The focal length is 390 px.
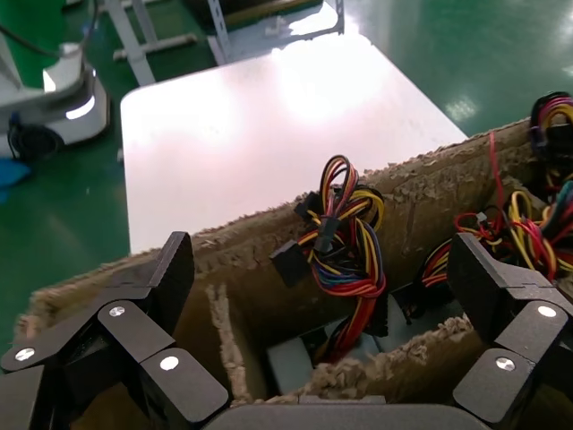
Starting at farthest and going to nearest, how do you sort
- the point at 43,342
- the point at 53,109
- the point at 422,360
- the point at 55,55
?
the point at 53,109
the point at 55,55
the point at 422,360
the point at 43,342

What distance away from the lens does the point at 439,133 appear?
675mm

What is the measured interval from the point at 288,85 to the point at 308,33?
2.766 feet

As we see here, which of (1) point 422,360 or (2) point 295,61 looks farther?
(2) point 295,61

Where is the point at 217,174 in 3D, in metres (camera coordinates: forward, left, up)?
(0.676, 0.119, 0.070)

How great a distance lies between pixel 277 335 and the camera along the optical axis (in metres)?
0.306

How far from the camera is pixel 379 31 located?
2120 millimetres

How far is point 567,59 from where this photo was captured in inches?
67.71

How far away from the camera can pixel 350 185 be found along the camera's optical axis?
0.219 meters

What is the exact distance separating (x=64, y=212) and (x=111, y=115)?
0.598 meters

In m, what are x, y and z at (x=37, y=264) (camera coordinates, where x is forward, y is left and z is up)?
(1.338, 0.849, -0.169)

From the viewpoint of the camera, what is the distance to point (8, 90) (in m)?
1.499

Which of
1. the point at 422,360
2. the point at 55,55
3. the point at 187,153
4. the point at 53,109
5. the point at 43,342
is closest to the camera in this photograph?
the point at 43,342

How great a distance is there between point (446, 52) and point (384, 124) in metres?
1.490

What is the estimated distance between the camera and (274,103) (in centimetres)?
78.7

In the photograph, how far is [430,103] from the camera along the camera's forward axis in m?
0.729

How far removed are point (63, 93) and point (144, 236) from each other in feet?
4.051

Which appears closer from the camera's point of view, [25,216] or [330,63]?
[330,63]

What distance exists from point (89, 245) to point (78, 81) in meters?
0.674

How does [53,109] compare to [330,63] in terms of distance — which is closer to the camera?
[330,63]

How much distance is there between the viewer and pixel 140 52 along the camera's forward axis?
1.335 metres

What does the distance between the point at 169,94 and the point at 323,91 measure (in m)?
0.337

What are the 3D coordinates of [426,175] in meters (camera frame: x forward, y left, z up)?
(0.255, -0.092, 0.026)
